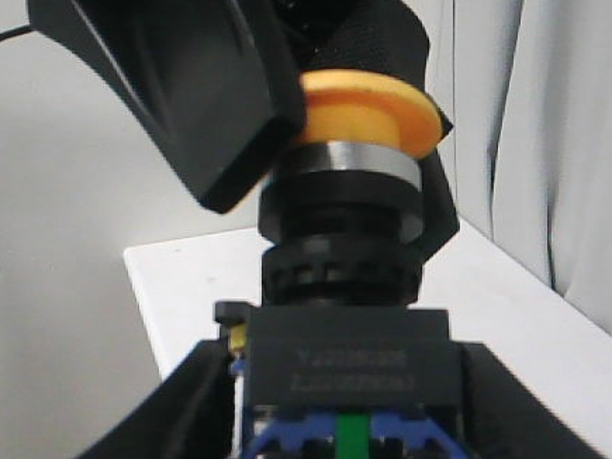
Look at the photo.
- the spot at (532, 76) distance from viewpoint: 791mm.
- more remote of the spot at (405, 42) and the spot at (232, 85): The spot at (405, 42).
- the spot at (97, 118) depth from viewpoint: 826mm.
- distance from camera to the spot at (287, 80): 109mm.
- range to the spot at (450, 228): 194mm.
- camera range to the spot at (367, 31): 168mm.
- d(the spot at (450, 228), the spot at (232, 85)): 101mm.
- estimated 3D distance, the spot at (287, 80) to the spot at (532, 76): 748mm.
